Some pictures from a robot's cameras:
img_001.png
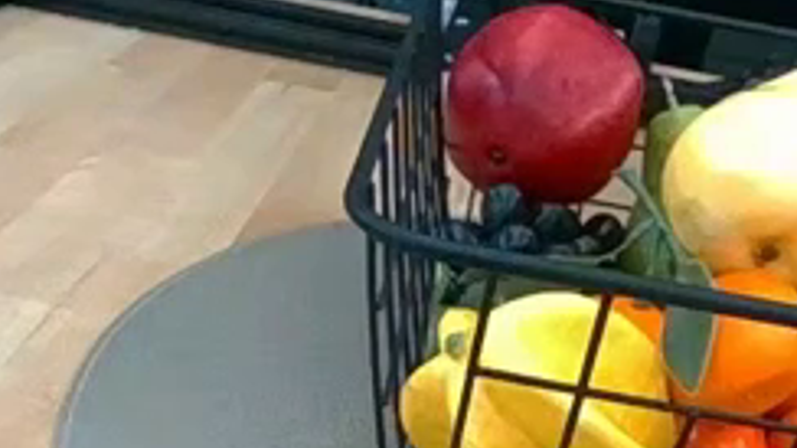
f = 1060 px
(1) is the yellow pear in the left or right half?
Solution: right
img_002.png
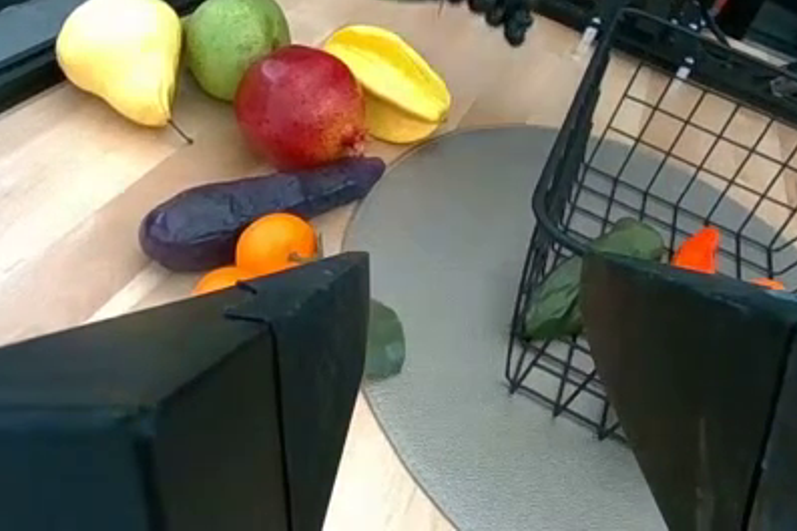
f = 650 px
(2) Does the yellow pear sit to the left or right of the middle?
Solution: left
